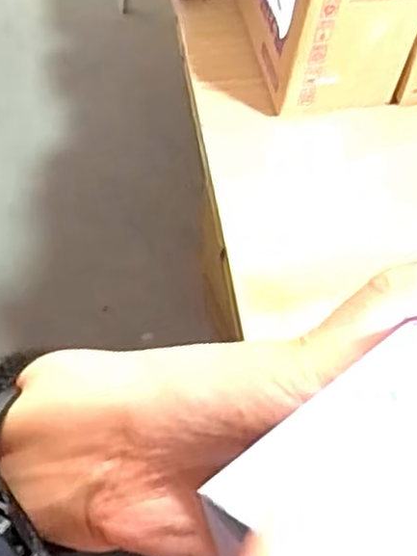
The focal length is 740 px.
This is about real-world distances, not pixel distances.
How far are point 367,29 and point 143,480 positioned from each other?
0.362 metres

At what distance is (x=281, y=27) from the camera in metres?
0.510

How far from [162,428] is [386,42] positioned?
36.6cm

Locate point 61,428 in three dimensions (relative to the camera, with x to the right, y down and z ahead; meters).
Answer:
(-0.051, 0.052, 0.255)

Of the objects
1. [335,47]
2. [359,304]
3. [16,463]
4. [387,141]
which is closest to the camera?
[359,304]

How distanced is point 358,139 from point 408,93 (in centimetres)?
4.7

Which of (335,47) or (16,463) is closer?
(16,463)

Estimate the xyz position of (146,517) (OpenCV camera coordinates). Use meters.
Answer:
(-0.021, 0.081, 0.248)

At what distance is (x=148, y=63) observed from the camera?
1735 millimetres

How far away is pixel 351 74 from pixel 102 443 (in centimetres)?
36.5

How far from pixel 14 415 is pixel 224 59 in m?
0.408

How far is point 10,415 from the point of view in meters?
0.264

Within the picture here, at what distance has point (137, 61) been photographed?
1.749m

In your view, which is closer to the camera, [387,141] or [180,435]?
[180,435]

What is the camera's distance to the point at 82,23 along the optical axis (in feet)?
6.028

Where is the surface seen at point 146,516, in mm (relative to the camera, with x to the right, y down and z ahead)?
(-21, 80, 248)

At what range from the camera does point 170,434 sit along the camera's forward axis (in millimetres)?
238

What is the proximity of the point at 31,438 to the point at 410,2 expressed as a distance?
375 millimetres

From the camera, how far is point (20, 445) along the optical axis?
0.865ft

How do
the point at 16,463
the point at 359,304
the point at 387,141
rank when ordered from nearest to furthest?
the point at 359,304 < the point at 16,463 < the point at 387,141

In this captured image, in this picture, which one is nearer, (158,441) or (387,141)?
(158,441)

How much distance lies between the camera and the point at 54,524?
10.62 inches

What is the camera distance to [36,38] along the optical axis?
1828mm
